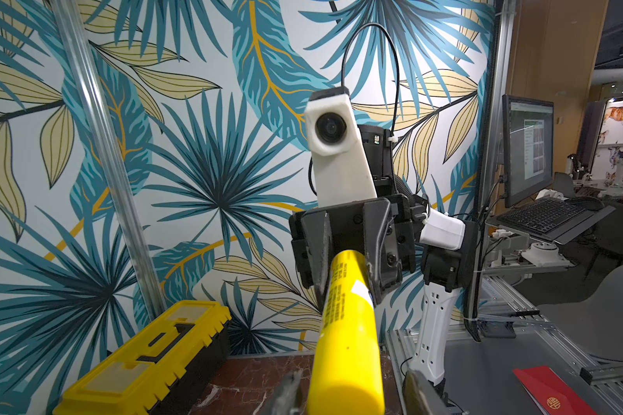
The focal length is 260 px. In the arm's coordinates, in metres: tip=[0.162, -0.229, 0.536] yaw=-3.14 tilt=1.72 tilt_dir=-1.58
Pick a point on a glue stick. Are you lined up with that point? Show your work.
Glue stick: at (344, 389)
Spot straight below the gripper: (351, 381)
Error right in the picture: about -0.001 m
Error up in the picture: about -0.014 m
Picture right, in the arm's axes = (cos(yaw), sin(yaw)) = (cos(-3.14), sin(-3.14)) = (-1.000, -0.002)
Picture up, in the arm's axes = (-sin(yaw), cos(yaw)) = (0.002, -1.000)
Move = error right * picture right + error up * picture up = -0.001 * (-1.000, -0.002) + (-0.014) * (0.002, -1.000) = (0.001, 0.014) m
New position = tip + move = (0.162, -0.229) + (0.001, 0.014) = (0.163, -0.215) m
Distance to move = sqrt(0.001^2 + 0.014^2) = 0.014 m
Lined up (within 0.02 m)? 0.014 < 0.02, so yes
